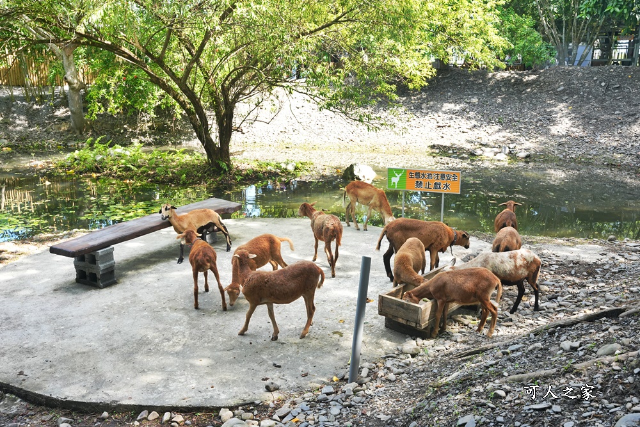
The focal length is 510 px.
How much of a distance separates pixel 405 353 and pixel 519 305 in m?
2.15

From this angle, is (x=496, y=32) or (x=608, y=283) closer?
(x=608, y=283)

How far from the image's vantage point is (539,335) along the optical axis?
521 cm

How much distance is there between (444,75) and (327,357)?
2639 cm

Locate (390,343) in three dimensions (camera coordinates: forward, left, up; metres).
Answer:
(6.05, -0.83, -1.53)

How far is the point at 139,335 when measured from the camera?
6.27m

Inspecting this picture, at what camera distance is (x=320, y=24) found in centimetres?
1459

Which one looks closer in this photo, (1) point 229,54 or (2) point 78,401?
(2) point 78,401

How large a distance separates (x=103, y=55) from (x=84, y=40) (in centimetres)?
218

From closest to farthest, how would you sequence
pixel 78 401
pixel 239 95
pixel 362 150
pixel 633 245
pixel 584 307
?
1. pixel 78 401
2. pixel 584 307
3. pixel 633 245
4. pixel 239 95
5. pixel 362 150

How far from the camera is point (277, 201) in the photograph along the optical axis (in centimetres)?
1516

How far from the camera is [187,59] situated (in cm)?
1630

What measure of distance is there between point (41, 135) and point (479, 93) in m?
21.4

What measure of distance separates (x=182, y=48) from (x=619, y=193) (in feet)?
46.4

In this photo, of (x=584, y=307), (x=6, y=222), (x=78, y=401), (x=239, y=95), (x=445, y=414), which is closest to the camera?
(x=445, y=414)

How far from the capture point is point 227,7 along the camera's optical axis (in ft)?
39.7

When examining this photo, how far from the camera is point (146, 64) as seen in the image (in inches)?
611

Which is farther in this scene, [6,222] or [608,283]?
[6,222]

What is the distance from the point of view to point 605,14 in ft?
83.4

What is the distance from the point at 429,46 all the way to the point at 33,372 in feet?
58.2

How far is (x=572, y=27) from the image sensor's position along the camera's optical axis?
2855 cm

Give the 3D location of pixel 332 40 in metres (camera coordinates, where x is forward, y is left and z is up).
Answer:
(13.90, -0.34, 4.69)

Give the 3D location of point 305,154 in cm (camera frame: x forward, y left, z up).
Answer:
(2266, 64, 260)
